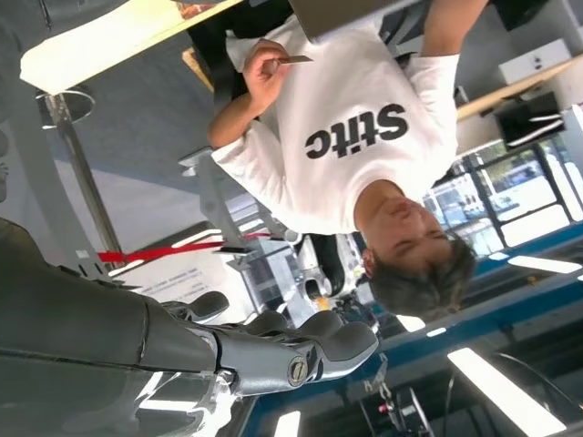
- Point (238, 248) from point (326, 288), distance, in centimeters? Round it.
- 154 cm.
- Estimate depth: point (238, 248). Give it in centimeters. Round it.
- 325 cm.
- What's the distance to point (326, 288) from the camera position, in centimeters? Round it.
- 183 cm.
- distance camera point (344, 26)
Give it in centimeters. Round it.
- 26 cm.
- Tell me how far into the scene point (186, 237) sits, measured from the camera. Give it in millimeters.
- 5575 mm.
